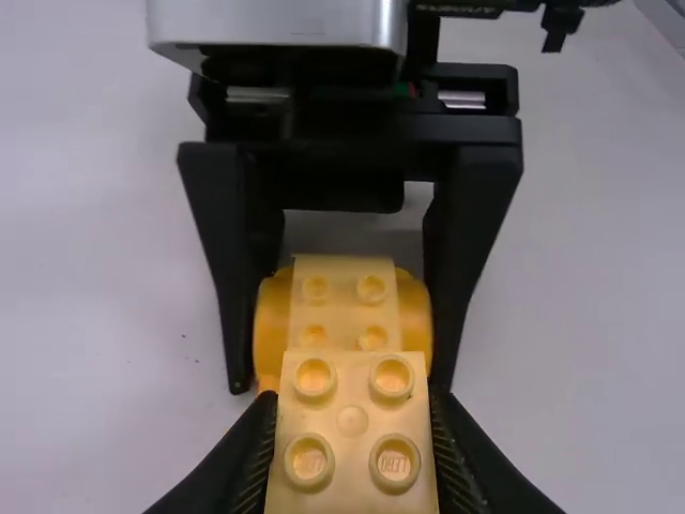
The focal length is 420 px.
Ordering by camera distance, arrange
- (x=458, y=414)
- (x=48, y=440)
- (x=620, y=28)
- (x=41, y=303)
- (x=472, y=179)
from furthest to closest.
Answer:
(x=620, y=28) > (x=41, y=303) > (x=48, y=440) > (x=472, y=179) > (x=458, y=414)

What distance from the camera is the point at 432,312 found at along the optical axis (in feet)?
0.428

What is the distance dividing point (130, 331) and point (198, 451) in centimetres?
5.5

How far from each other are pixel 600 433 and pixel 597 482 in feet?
0.054

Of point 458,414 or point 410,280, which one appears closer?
point 458,414

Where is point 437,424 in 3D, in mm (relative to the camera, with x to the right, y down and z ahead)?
(16, 31, 79)

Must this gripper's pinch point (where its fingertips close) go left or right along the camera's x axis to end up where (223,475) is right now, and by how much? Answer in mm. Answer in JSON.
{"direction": "left", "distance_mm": 19}

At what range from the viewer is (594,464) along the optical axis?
0.446 ft

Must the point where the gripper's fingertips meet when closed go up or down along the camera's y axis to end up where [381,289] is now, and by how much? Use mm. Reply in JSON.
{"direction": "up", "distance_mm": 26}

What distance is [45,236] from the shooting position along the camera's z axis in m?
0.183

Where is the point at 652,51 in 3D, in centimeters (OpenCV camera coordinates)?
(21.9, -15.3, 30.2)

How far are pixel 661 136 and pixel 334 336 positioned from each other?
24.4cm

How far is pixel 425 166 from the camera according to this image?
0.128m

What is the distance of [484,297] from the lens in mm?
173

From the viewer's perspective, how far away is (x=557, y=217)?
0.201m

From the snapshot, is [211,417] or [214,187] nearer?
[214,187]

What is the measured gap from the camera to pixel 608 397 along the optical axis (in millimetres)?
149

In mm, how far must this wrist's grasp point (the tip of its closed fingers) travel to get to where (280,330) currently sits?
39

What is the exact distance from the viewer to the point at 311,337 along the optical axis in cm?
11.8

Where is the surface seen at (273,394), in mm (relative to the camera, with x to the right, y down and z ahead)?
(-16, 28, 88)

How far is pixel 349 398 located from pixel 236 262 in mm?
58

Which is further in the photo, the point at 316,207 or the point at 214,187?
the point at 316,207

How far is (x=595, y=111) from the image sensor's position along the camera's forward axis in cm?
25.5

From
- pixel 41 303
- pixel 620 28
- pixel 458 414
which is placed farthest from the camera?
pixel 620 28

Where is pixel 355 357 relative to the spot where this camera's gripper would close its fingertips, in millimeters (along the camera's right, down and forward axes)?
(0, -12, 1)

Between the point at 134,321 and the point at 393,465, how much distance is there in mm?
122
